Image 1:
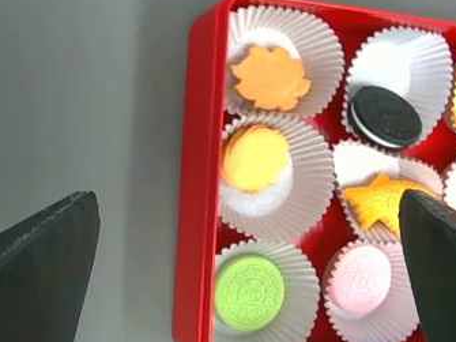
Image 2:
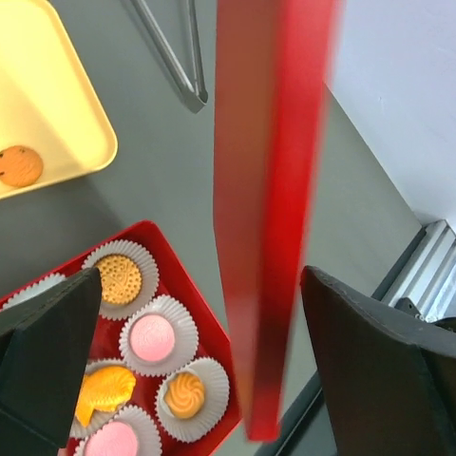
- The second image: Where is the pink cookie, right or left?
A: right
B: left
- B
